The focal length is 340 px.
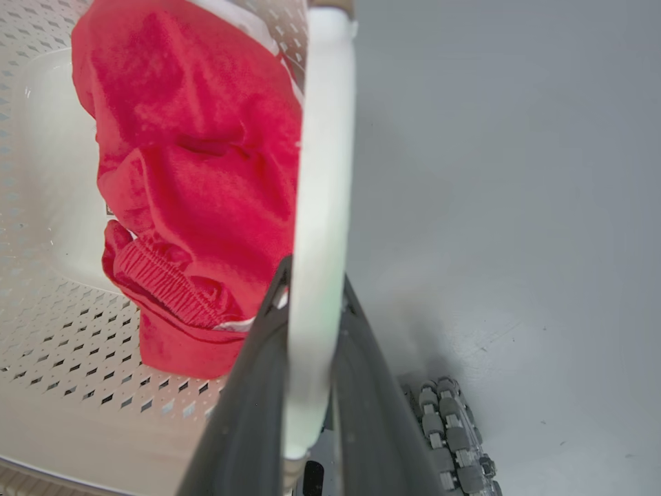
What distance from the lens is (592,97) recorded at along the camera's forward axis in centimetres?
36.2

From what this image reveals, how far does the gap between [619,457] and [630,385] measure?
0.10 metres

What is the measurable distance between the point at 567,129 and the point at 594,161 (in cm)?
4.4

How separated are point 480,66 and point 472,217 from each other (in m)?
0.16

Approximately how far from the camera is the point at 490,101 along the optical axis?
1.227ft

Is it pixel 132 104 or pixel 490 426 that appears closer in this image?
pixel 132 104

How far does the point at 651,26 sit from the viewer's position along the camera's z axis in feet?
1.14

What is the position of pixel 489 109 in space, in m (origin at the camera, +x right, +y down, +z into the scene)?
(0.171, -0.149, 0.376)

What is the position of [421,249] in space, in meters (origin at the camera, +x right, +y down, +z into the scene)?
(0.108, 0.002, 0.422)

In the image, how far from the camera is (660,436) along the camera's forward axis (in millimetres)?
417

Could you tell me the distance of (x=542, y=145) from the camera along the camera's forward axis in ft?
1.23

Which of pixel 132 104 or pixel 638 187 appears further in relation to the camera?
pixel 638 187

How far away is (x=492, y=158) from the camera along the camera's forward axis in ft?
1.27

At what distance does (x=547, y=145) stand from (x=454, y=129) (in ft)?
0.32

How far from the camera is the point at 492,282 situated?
1.356 feet

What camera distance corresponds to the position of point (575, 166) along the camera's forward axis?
37.5cm

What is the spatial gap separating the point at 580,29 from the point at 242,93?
359 millimetres

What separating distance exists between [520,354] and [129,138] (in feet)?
1.51

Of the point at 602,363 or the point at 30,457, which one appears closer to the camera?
the point at 30,457

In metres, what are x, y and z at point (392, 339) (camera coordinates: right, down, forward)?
(0.080, 0.120, 0.455)

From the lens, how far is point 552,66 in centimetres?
35.4
